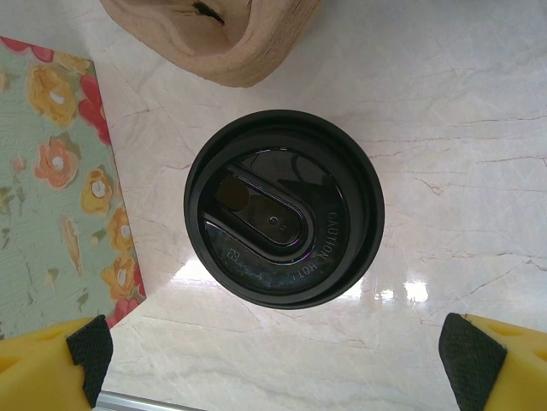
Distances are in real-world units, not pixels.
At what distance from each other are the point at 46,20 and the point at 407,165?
0.999ft

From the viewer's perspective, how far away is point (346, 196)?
0.128 meters

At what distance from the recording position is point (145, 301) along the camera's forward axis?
310 mm

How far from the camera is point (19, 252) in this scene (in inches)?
7.88

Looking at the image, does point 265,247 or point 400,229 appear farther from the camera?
point 400,229

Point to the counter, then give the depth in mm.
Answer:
(444, 128), 223 mm

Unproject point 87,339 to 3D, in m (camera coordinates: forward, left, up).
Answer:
(0.083, 0.045, -0.033)

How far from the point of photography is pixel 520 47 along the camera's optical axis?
0.667ft

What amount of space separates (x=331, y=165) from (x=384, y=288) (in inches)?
6.44

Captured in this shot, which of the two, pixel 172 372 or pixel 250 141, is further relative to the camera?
pixel 172 372

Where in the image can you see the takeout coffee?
(284, 210)

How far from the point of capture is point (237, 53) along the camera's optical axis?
156mm

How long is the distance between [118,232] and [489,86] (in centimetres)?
29.4

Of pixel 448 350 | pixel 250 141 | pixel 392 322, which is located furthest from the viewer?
pixel 392 322

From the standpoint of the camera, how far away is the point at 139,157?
27.8cm

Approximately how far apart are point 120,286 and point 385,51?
269 mm

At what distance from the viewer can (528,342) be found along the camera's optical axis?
7.1cm

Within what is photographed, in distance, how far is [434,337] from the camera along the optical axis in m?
0.256

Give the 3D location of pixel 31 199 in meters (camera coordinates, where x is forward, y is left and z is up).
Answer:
(0.211, 0.151, 0.004)
